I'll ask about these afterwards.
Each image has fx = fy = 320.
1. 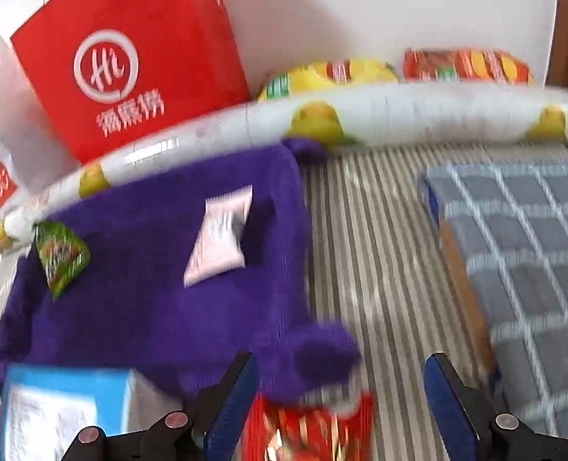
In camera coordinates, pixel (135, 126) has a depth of 32.5 cm.
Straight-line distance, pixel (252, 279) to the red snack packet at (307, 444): 12.2 cm.
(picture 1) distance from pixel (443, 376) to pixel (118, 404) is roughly 14.5 cm
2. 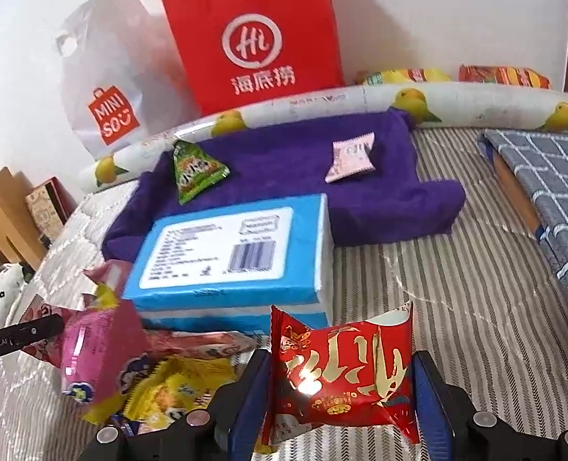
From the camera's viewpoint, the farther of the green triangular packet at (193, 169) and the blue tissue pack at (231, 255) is the green triangular packet.
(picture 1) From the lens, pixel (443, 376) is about 8.0 cm away.
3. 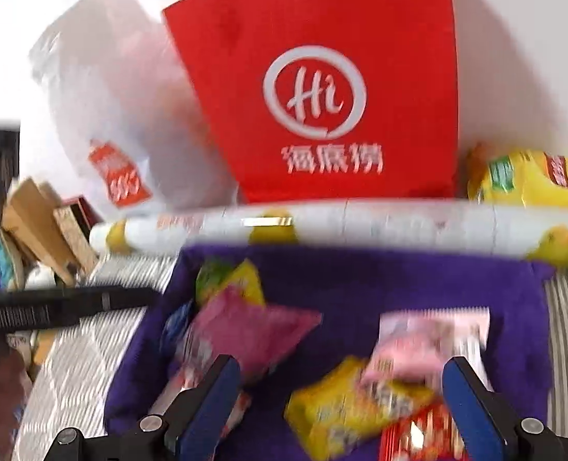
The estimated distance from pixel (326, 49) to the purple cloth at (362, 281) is 19.3 cm.
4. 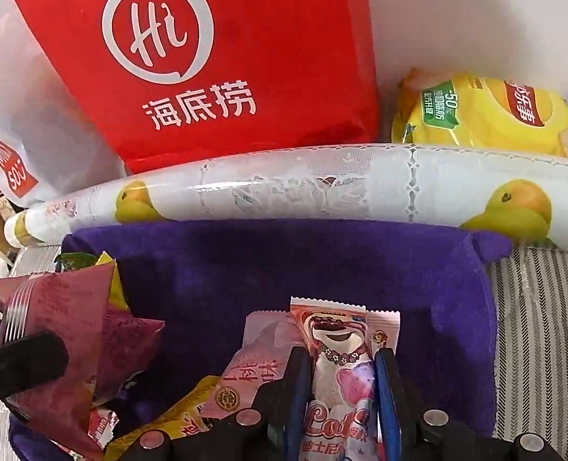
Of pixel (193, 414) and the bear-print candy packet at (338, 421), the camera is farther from pixel (193, 414).
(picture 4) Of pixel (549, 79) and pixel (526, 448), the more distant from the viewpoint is pixel (549, 79).
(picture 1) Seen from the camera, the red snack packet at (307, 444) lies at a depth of 12.8 cm.
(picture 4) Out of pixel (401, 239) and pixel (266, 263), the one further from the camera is pixel (266, 263).
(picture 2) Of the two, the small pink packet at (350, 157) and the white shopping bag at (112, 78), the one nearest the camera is the small pink packet.
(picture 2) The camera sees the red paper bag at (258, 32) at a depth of 38.4 cm.
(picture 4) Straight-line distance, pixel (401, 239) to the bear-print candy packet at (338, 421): 10.4 cm.
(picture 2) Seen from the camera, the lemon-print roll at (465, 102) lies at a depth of 35.5 cm.
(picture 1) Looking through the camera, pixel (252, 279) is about 22.5 cm away.
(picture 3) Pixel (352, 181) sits 28.9 cm from the camera.
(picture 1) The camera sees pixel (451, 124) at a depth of 25.7 cm.
